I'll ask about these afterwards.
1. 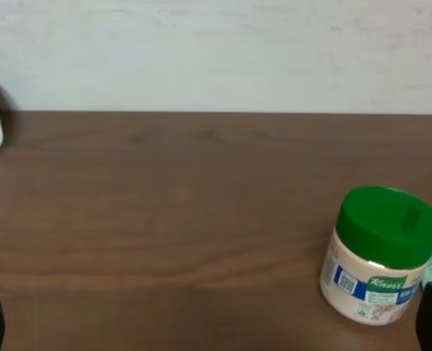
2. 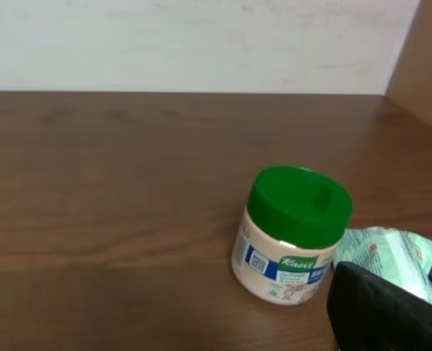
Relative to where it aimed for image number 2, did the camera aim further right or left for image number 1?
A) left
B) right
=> A) left
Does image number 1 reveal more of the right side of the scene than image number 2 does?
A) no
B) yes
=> A) no
